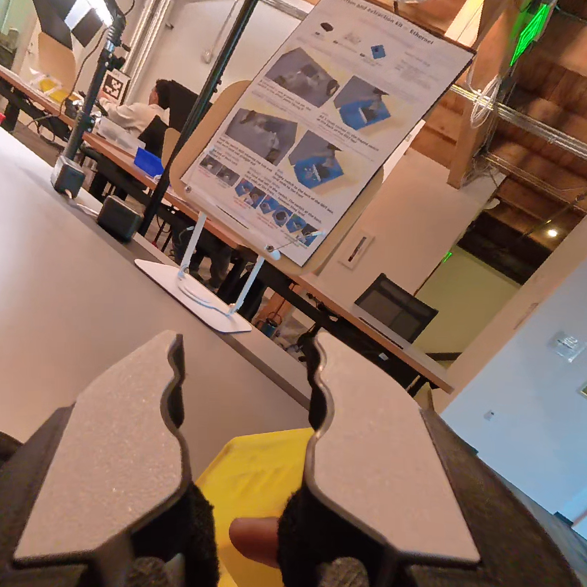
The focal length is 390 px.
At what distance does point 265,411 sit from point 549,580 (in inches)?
17.76

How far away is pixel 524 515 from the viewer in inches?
2.67

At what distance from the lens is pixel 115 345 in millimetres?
406

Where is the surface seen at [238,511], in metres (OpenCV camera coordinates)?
(-0.034, 0.132, 0.210)

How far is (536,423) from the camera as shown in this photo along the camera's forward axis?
13.942 feet

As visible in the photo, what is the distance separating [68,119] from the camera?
2359 mm

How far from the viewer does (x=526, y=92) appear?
16.623 ft

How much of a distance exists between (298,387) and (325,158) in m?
0.383

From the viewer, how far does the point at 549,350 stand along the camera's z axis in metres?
4.301

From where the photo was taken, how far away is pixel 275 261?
0.672 meters

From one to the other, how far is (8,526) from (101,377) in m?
0.043

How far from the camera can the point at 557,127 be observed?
502.6 centimetres

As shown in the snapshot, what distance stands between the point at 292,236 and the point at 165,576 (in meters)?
0.639

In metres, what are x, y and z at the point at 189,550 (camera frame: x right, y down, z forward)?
(-0.049, 0.121, 0.158)

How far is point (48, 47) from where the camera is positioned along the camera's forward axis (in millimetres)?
2666

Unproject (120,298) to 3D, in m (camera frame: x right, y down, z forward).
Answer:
(-0.246, 0.012, 0.525)
